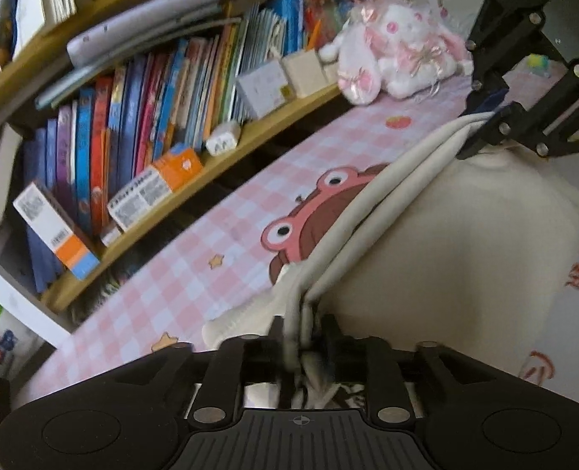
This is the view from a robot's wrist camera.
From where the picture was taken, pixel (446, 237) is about 157 mm away.
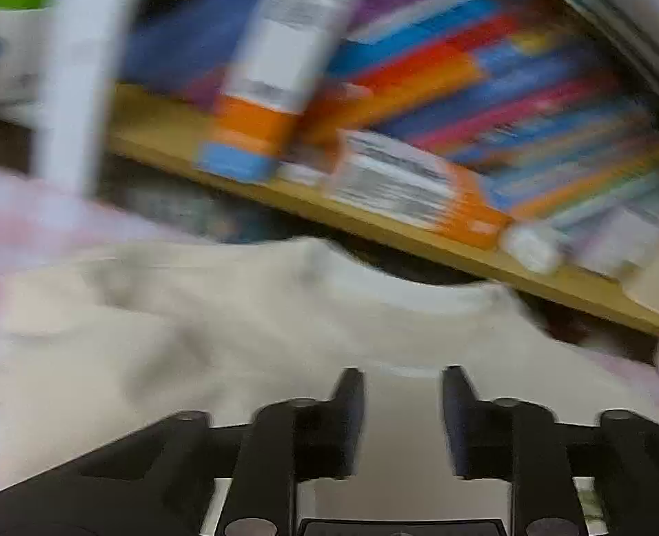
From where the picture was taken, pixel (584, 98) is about 375 mm away.
